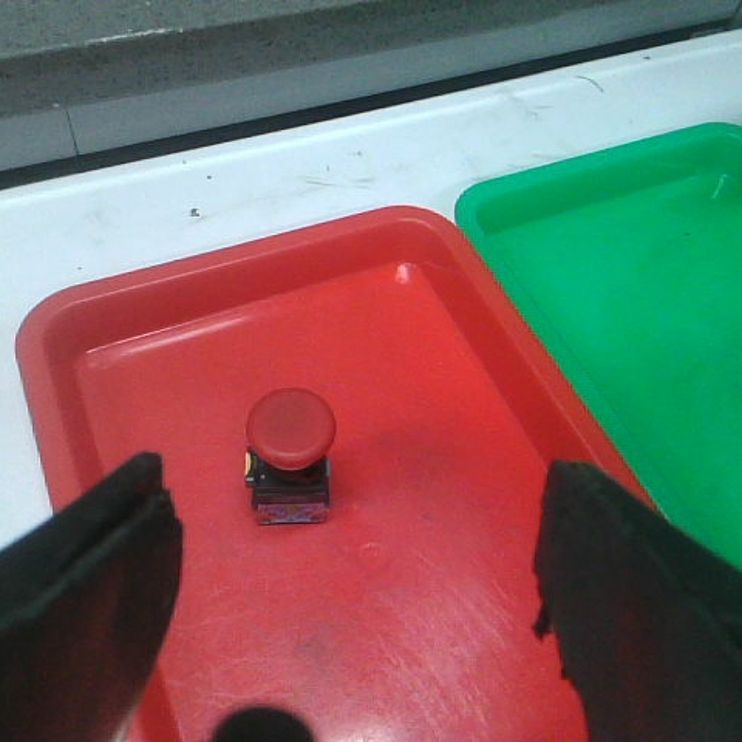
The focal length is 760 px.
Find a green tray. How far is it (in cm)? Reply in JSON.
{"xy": [682, 266], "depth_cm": 50.8}
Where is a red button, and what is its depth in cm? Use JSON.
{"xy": [291, 424], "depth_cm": 32.3}
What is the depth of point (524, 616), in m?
0.358
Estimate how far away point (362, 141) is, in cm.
56.4
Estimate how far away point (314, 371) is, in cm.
43.1
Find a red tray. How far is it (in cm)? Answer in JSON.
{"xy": [376, 622], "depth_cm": 35.0}
